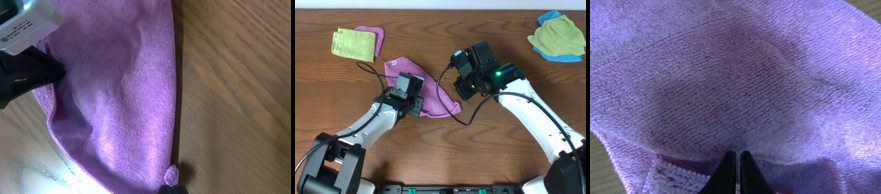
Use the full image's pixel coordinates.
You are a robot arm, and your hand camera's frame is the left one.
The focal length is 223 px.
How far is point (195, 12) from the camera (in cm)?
24.6
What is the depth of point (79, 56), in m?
0.23
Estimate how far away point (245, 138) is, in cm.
23.6
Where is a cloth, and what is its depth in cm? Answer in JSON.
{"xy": [118, 101], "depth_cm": 23.3}
